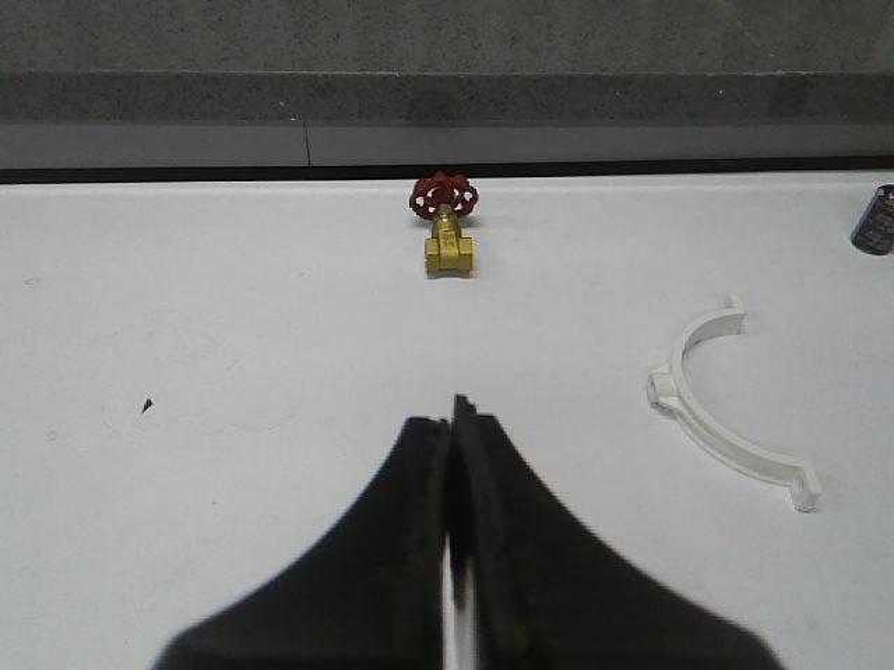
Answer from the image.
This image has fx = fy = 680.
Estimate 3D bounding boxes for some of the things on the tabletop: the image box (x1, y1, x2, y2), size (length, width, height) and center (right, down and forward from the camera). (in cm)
brass valve: [425, 204, 474, 272]; [4.9, 3.3, 2.6]; [0.2, -6.8, 49.9] cm

